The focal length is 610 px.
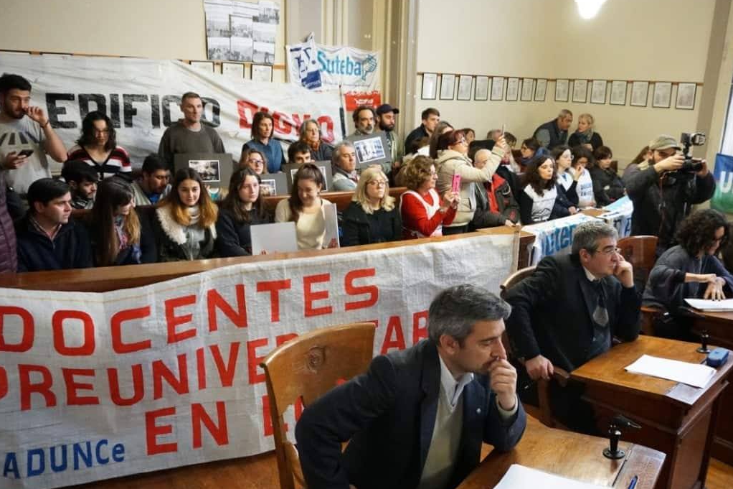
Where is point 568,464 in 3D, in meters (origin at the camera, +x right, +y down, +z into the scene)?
(0.58, 0.64, 1.73)

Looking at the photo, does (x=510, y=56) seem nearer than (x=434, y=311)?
No

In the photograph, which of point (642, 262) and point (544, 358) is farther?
point (642, 262)

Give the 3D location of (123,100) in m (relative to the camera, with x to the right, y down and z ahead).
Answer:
(-2.15, -1.28, 5.55)

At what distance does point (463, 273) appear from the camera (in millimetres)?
3231

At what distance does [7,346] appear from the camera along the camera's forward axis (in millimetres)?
2360

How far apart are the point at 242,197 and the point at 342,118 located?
338 cm

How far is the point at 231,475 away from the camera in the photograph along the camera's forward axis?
2753mm

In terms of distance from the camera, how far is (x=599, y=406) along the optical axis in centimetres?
243

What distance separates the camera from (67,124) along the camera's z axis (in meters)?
5.32

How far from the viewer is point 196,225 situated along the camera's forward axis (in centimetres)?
354

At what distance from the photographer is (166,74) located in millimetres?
5708

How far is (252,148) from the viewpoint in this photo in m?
4.94

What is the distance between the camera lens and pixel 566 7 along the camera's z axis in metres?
8.79

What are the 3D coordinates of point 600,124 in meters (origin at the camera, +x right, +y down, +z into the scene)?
(3.36, -1.72, 8.60)

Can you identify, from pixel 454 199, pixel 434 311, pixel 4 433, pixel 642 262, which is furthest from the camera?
pixel 454 199

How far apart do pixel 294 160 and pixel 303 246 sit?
60.0 inches

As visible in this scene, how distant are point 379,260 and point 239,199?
125 centimetres

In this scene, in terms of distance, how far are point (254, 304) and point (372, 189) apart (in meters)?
1.37

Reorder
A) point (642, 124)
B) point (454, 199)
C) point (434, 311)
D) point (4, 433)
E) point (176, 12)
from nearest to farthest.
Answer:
1. point (434, 311)
2. point (4, 433)
3. point (454, 199)
4. point (176, 12)
5. point (642, 124)

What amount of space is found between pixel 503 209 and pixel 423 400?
11.8 ft

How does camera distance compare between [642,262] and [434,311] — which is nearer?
[434,311]

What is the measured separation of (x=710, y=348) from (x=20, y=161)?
14.1ft
